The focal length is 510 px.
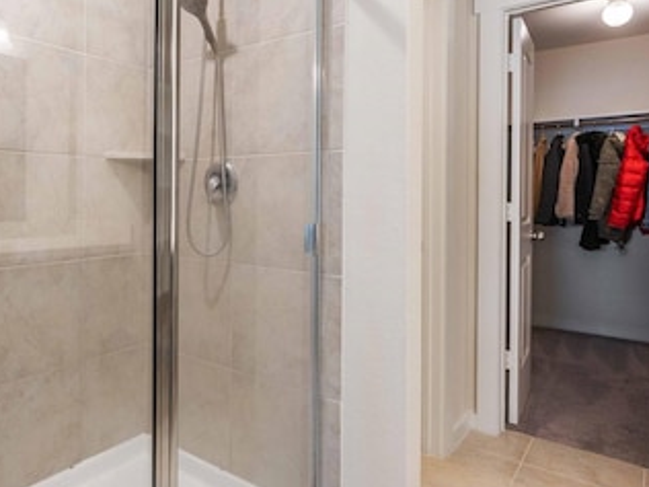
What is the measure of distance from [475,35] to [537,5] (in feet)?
0.87

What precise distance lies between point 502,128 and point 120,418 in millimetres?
2058

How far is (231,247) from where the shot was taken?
57.9 inches

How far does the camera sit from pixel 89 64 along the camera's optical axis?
4.60 feet

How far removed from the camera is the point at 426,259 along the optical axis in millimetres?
2361

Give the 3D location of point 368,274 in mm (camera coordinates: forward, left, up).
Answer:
(1592, -108, -83)

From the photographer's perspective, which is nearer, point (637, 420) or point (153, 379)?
point (153, 379)

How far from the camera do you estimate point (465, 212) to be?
259cm

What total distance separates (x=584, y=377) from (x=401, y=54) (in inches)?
117

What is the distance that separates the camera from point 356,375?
1644 millimetres

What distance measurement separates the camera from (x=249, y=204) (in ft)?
4.93

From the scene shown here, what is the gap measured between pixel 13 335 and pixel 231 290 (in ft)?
2.27

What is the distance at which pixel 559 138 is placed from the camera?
4.56 m

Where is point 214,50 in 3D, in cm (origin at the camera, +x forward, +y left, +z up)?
(133, 31, 53)

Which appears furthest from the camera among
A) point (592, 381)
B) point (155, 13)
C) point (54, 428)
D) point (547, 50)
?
point (547, 50)

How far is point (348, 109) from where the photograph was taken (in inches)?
62.2

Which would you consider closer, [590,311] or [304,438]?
[304,438]

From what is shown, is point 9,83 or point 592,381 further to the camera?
point 592,381

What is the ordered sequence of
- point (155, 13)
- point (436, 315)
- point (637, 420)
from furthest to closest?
point (637, 420) > point (436, 315) > point (155, 13)

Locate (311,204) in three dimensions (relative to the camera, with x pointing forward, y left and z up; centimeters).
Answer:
(164, 6, 13)

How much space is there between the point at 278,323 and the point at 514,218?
59.0 inches

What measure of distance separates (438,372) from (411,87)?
133 centimetres

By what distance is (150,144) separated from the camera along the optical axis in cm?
115
